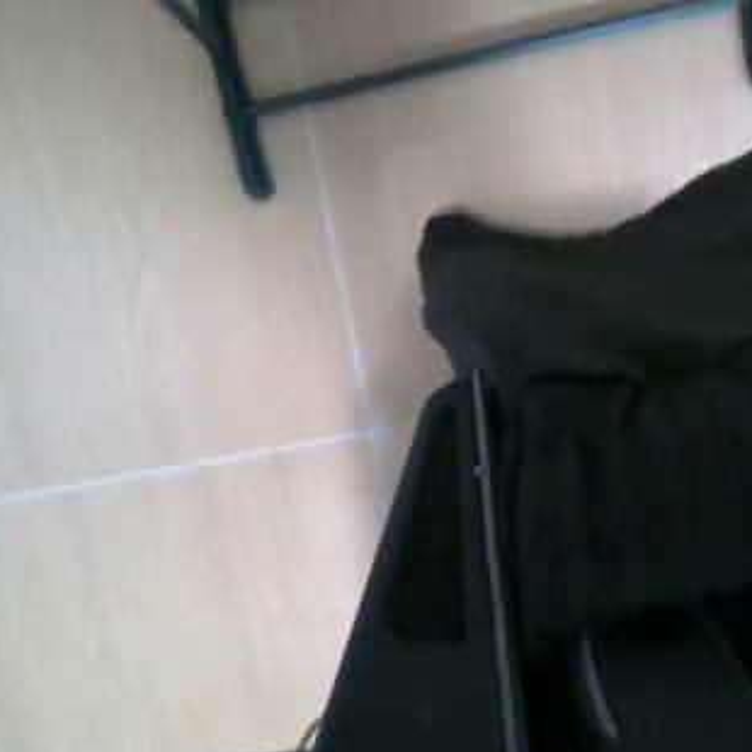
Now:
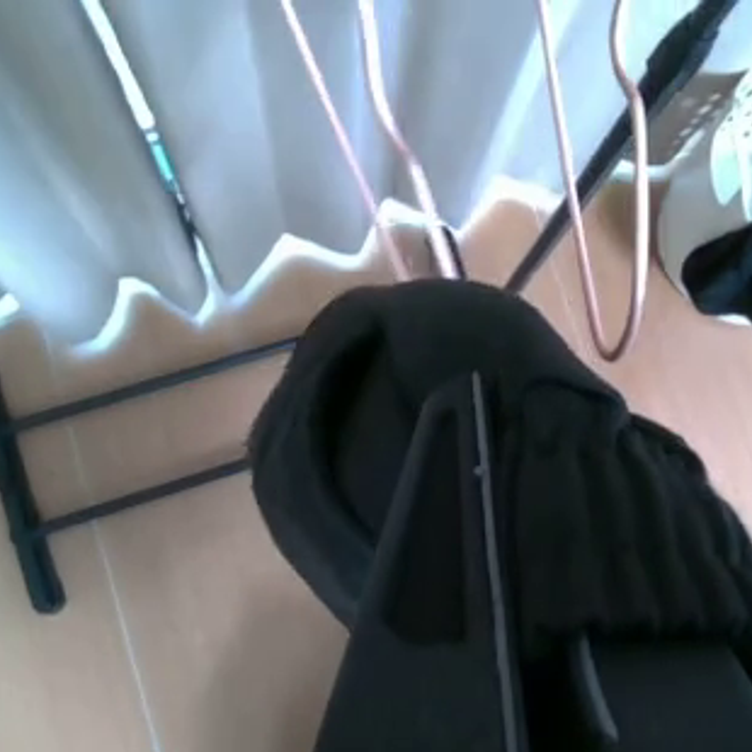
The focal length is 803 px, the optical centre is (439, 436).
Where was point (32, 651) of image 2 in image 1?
[243, 241]
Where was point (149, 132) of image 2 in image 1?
out of view
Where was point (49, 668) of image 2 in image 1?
[259, 256]
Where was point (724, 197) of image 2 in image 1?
out of view
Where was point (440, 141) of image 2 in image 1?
out of view
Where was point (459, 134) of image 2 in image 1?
out of view
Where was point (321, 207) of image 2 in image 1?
out of view
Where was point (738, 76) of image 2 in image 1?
out of view
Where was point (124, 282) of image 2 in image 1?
out of view
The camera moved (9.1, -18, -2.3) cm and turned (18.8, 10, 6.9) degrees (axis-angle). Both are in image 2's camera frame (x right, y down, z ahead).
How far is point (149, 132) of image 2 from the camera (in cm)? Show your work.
Match in image 1: out of view, so can't triangulate
Depth by eye ≈ 75.4 cm
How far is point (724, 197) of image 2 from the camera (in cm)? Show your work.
Match in image 1: out of view, so can't triangulate
Depth by eye ≈ 112.1 cm
